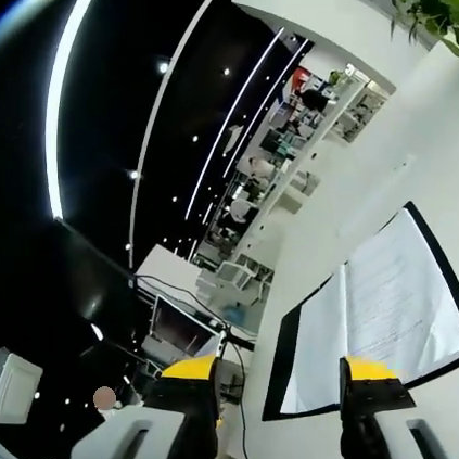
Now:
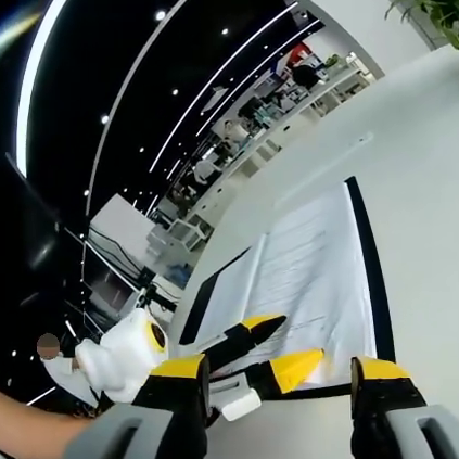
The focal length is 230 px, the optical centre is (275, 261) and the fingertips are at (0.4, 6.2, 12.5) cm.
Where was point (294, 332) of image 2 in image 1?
[402, 338]
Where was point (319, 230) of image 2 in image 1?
[397, 254]
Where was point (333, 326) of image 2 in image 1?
[431, 326]
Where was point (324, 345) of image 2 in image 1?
[431, 342]
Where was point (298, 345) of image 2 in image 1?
[407, 347]
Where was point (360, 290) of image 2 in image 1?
[448, 295]
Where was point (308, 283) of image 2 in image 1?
[401, 299]
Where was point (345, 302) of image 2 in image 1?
[439, 306]
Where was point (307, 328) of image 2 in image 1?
[412, 333]
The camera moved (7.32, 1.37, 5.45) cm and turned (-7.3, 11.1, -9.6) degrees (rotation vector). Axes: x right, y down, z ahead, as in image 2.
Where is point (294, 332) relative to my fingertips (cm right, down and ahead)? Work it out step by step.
Match in image 1: (402, 338)
Lens distortion: too large to triangulate
Depth ≈ 22.9 cm
Right of the camera ≈ 2.0 cm
Down from the camera ≈ 7.4 cm
Offset = (right, down, depth) − fingertips = (2.0, 7.4, 22.9) − (0.4, 6.2, 12.5) = (1.6, 1.2, 10.4) cm
Between the fingers? no
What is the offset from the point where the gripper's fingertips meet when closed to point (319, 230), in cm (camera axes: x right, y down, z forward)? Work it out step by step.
Match in image 1: (397, 254)
Lens distortion: too large to triangulate
Depth ≈ 31.5 cm
Right of the camera ≈ 6.2 cm
Down from the camera ≈ -4.3 cm
Offset = (right, down, depth) − fingertips = (6.2, -4.3, 31.5) − (0.4, 6.2, 12.5) = (5.8, -10.5, 19.0) cm
Between the fingers? no
